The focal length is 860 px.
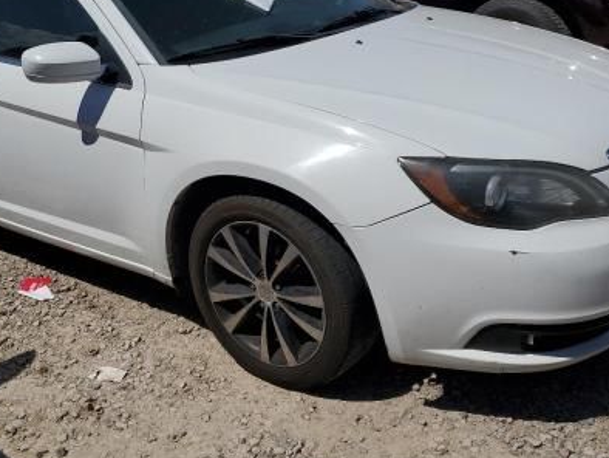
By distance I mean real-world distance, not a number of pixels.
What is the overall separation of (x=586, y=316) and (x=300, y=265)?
35.8 inches

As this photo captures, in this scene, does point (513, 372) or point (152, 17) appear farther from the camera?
point (152, 17)

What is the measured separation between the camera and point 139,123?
3117 millimetres

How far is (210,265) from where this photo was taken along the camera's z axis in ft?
10.3

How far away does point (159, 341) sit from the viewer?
3533 mm

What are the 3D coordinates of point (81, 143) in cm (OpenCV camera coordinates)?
(-88, -34, 332)

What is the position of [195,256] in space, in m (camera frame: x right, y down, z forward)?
(-0.40, 0.10, 3.16)

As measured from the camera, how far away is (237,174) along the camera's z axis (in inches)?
114

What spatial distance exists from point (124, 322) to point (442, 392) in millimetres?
1402

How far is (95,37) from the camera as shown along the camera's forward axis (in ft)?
10.9

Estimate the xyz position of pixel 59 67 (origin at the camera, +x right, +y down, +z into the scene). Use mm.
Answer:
(-895, -590, 3084)

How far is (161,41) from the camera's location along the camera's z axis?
3254 mm

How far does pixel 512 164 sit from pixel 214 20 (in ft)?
4.69

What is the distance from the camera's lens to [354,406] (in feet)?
10.1

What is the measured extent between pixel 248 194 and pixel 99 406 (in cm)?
97

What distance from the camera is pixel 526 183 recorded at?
8.64 ft

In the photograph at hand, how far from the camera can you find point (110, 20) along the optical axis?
327cm

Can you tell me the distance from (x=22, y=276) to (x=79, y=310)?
0.54m

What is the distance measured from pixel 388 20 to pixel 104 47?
128 centimetres

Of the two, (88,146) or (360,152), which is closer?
(360,152)

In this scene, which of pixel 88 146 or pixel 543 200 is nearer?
pixel 543 200
